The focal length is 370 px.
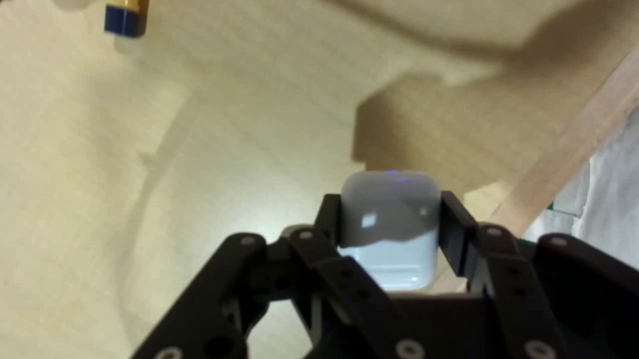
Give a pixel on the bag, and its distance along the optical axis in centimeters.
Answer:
(611, 190), 24.5 centimeters

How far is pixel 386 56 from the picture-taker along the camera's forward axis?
0.663 feet

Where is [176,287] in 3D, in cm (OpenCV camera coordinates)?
(-10.1, 7.5, 25.7)

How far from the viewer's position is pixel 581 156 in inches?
7.17

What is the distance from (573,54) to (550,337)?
16.6cm

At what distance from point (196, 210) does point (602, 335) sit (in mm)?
215

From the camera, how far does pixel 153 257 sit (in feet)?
0.842

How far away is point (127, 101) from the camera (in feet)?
0.781

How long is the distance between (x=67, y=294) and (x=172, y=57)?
0.200 meters

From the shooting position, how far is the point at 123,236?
0.849 feet

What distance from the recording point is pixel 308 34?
209 millimetres

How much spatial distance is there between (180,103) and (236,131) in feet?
0.133

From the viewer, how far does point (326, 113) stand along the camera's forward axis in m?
0.214

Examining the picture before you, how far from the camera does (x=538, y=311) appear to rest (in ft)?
0.267

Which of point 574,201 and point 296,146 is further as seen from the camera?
point 574,201

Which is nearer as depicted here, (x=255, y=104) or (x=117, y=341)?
(x=255, y=104)

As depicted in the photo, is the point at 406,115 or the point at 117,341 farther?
the point at 117,341

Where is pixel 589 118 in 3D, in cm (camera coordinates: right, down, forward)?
(13.1, -3.1, 18.0)
